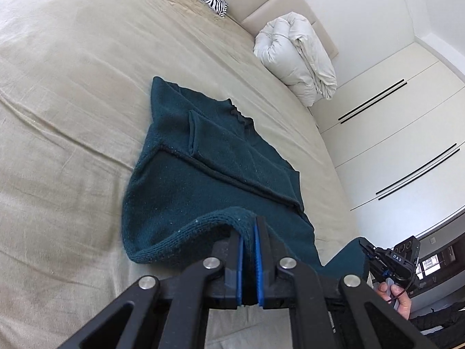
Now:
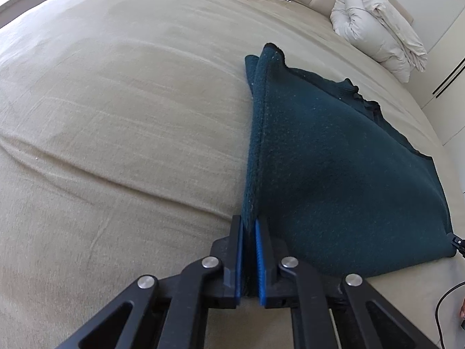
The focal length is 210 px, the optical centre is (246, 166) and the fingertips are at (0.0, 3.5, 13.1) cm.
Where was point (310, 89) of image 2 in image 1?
[187, 106]
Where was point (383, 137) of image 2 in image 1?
[242, 145]
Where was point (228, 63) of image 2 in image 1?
[141, 80]
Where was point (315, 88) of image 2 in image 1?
[192, 105]
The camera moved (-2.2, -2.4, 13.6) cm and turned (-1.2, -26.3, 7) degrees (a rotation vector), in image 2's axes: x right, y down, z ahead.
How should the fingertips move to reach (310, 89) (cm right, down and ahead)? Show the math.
Match in image 1: (187, 106)
Lens distortion: too large to triangulate
Depth by eye ≈ 24.0 cm
Right of the camera ≈ 7.9 cm
Down from the camera ≈ -9.5 cm
Offset = (right, down, depth) - fingertips = (7.9, -9.5, 24.0) - (0.0, 3.5, 13.1) = (7.9, -13.0, 10.9) cm
Between the fingers? no
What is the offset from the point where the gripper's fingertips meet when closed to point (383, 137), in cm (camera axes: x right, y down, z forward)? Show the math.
Match in image 1: (242, 145)
Lens distortion: too large to triangulate
Depth by eye ≈ 26.8 cm
Right of the camera ≈ 20.7 cm
Down from the camera ≈ -4.3 cm
Offset = (right, down, depth) - fingertips = (20.7, -4.3, 26.8) - (0.0, 3.5, 13.1) = (20.7, -7.8, 13.7) cm
Between the fingers? no
